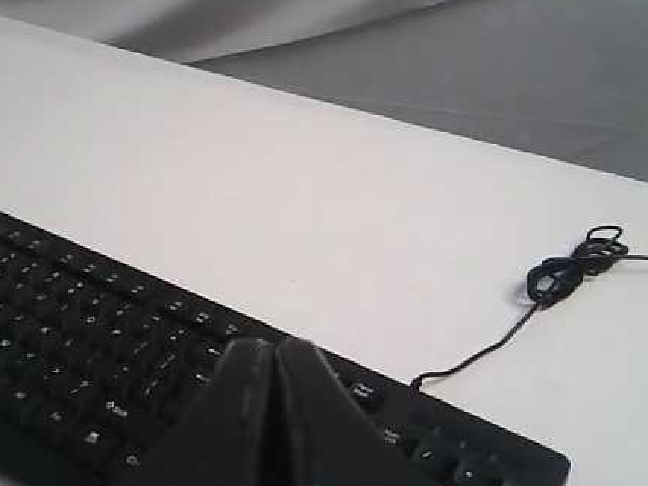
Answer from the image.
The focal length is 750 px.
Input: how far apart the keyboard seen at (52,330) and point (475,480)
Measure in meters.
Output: 0.222
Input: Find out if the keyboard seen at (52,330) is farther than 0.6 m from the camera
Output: no
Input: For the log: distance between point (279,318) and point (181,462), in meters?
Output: 0.375
